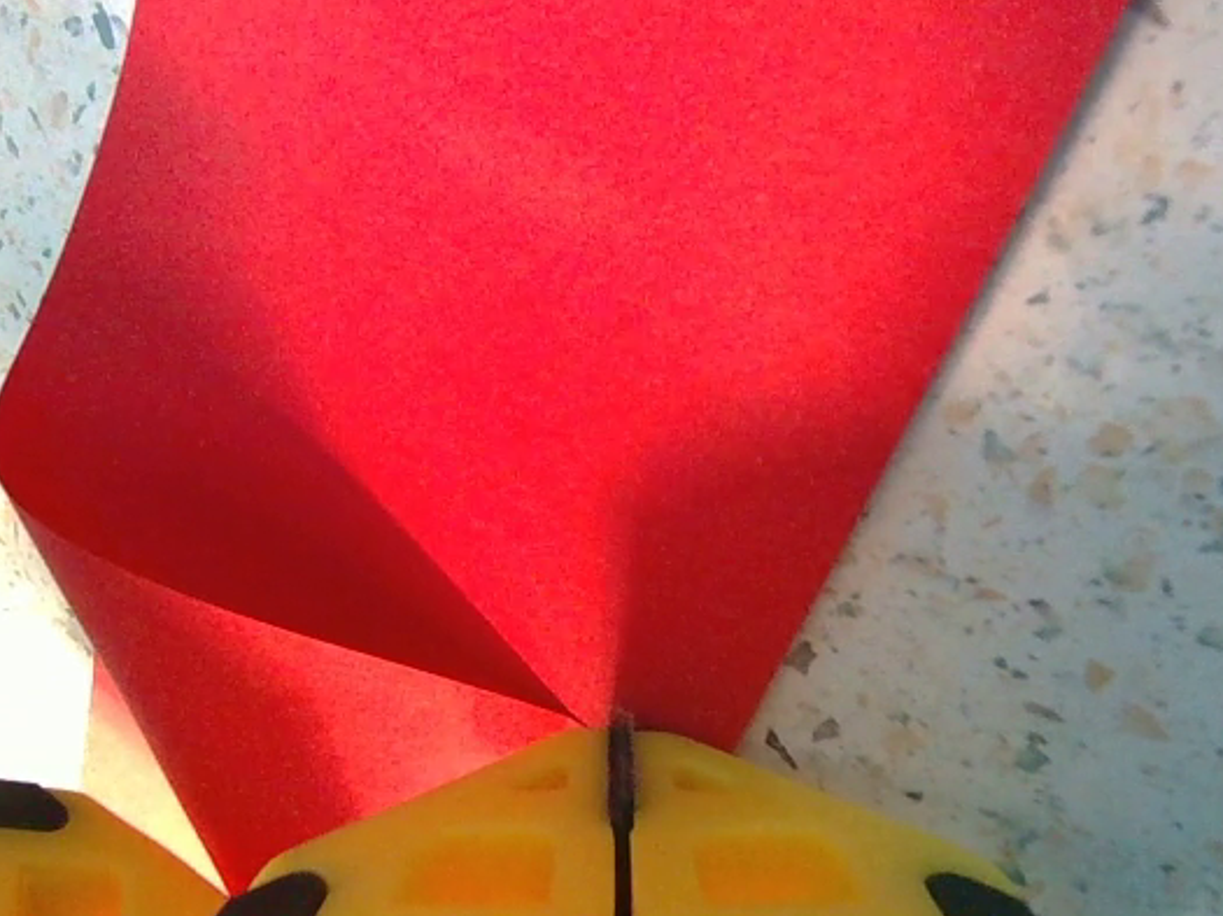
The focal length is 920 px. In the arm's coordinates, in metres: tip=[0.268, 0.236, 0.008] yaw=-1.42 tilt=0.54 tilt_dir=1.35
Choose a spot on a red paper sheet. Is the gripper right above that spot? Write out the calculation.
Red paper sheet: at (541, 229)
Going straight down, the gripper lands at: (632, 766)
Error right in the image: about -0.008 m
Error up in the image: about 0.055 m
Image right, in the arm's axes = (cos(yaw), sin(yaw)) = (cos(-1.42), sin(-1.42)) = (0.150, -0.989)
Image up, in the arm's axes = (-sin(yaw), cos(yaw)) = (0.989, 0.150)
Move = error right * image right + error up * image up = -0.008 * (0.150, -0.989) + 0.055 * (0.989, 0.150) = (0.053, 0.016) m
New position = tip + move = (0.268, 0.236) + (0.053, 0.016) = (0.321, 0.252) m
Length of the move = sqrt(0.053^2 + 0.016^2) = 0.055 m
Lined up (within 0.02 m)? 0.055 >= 0.02, so no
